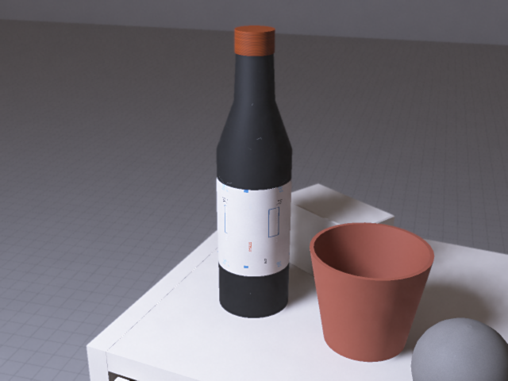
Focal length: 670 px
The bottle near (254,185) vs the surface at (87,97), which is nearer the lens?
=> The bottle near (254,185).
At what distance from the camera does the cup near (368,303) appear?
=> 46.9 cm.
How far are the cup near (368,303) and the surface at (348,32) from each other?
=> 310.3 cm.
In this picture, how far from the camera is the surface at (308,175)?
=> 164.9 cm.
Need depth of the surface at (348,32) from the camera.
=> 341.6 cm.
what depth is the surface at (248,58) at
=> 48.5 cm.
